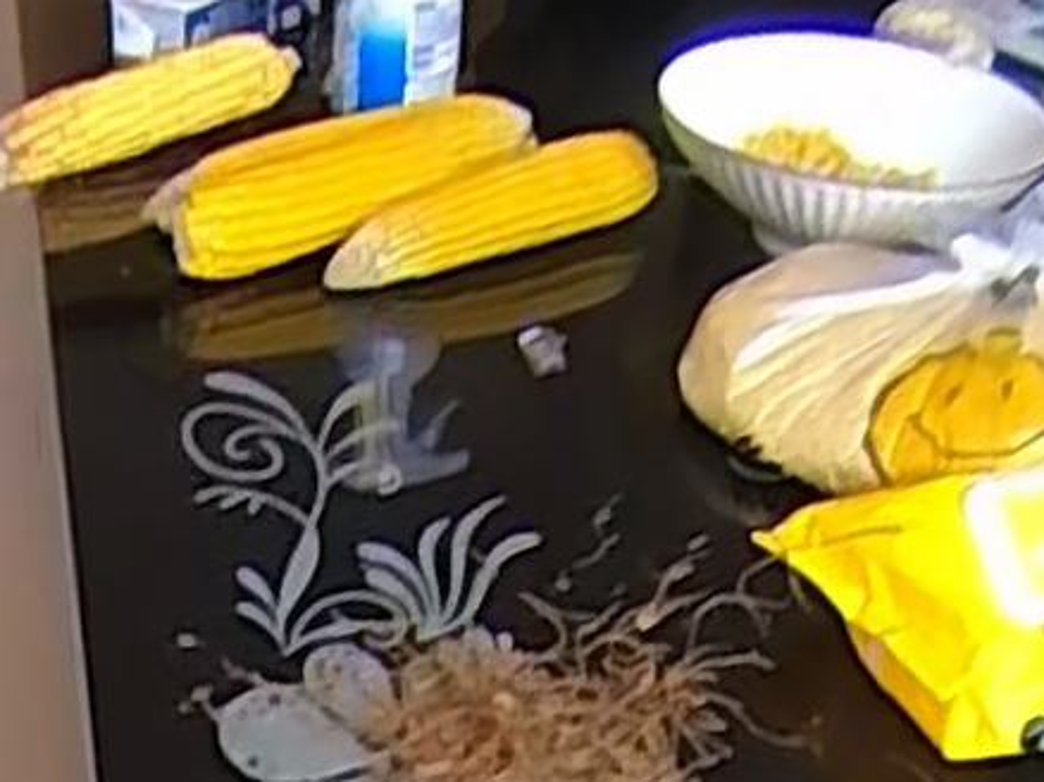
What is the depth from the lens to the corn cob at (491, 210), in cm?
88.8
